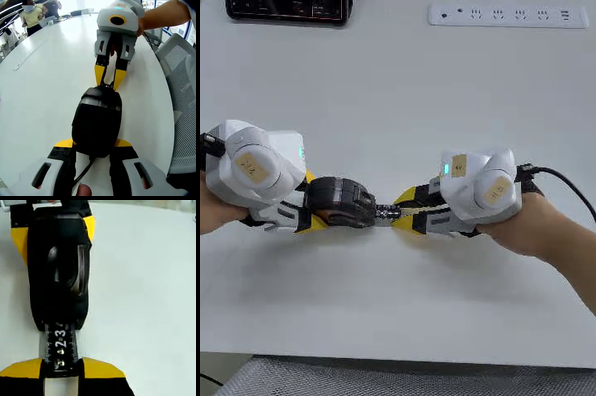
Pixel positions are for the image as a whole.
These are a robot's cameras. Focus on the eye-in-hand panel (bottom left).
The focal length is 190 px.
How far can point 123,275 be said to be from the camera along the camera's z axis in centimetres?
22.4

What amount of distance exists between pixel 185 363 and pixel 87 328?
96 mm

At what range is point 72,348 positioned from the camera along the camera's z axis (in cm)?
12.7

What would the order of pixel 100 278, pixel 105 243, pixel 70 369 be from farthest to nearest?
pixel 105 243 → pixel 100 278 → pixel 70 369

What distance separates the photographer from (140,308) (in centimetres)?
18.8

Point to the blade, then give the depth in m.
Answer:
(60, 345), 0.127 m

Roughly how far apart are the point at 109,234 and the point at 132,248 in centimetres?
5.3

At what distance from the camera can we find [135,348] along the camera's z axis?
0.155m

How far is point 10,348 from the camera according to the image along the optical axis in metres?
0.135

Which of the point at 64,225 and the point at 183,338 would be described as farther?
the point at 183,338

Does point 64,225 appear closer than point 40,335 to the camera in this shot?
Yes

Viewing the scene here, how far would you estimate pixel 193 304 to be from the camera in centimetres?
20.2

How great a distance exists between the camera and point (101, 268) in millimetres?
231

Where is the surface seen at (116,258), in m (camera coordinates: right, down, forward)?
(0.026, -0.053, 0.250)

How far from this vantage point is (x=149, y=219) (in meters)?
0.387

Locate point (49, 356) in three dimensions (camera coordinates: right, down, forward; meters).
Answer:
(-0.031, 0.041, 0.119)

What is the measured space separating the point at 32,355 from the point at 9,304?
0.063m

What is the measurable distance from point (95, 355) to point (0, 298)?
110 millimetres
